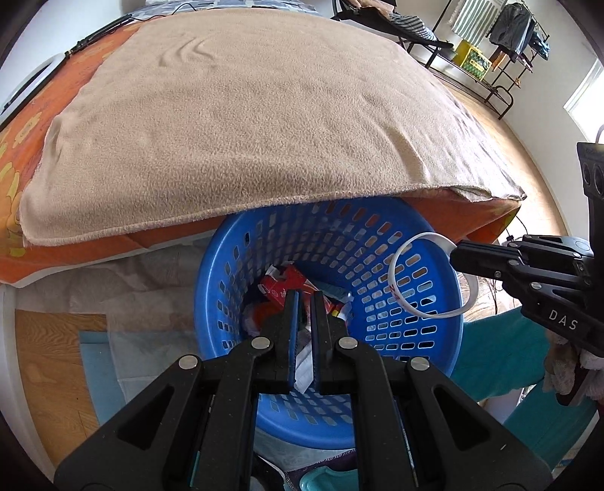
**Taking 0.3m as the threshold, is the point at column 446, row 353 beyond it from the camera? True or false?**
false

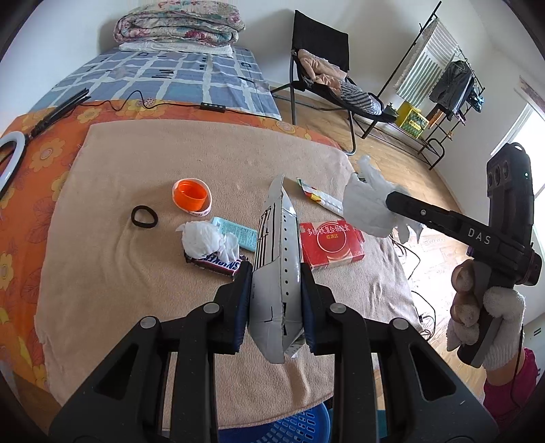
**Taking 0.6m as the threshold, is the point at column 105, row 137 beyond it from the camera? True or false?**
false

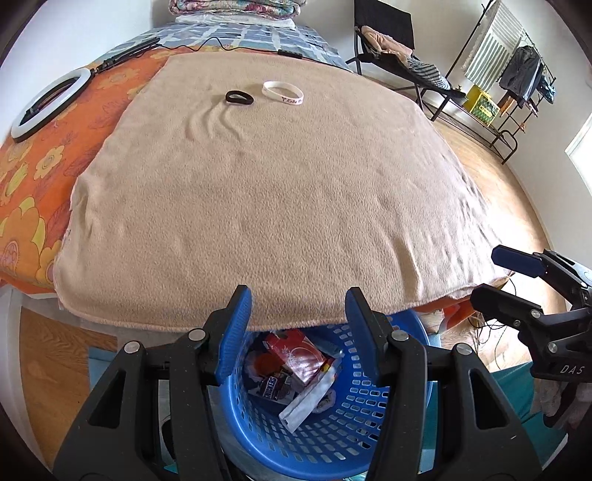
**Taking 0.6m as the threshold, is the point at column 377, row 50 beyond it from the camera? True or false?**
true

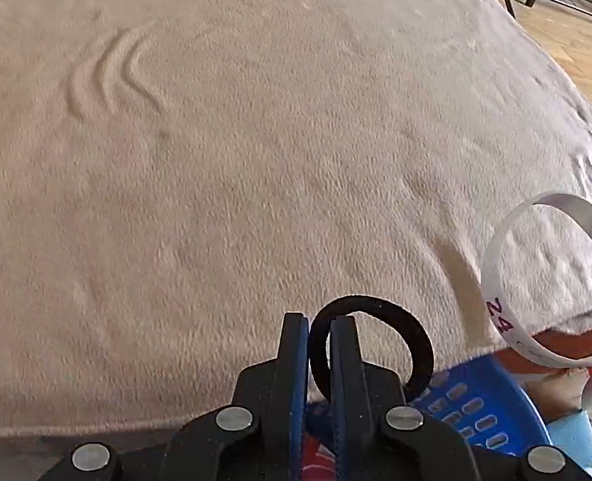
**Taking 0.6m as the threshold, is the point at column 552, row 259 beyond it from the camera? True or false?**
false

